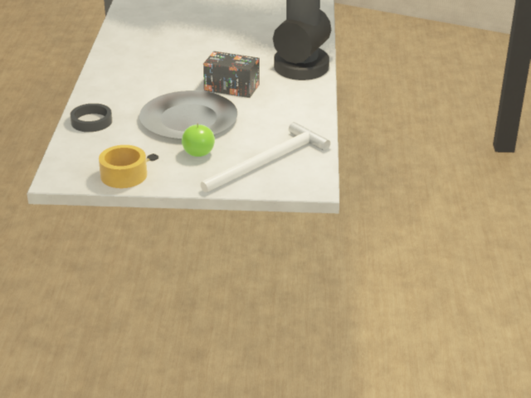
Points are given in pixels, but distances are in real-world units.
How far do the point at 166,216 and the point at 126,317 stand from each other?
0.551 m

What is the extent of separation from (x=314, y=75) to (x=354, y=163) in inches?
52.83

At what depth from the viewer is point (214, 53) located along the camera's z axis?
2.444 m

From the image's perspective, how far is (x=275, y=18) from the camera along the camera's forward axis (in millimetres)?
2808

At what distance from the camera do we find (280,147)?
7.132 feet

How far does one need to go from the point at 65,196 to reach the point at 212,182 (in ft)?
1.025

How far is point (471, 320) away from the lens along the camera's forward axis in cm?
304.8

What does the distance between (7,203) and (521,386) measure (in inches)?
75.03

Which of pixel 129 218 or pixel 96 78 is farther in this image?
pixel 129 218

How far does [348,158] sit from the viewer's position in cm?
383.0

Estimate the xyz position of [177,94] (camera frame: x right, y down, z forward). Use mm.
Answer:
(-216, -254, 2398)

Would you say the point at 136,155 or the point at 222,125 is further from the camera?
the point at 222,125

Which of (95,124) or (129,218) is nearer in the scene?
(95,124)

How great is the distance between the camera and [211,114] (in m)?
2.339

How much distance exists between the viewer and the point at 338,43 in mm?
4693

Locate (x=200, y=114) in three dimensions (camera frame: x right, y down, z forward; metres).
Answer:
(-0.155, -0.200, 2.335)

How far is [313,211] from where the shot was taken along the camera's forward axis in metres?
2.055
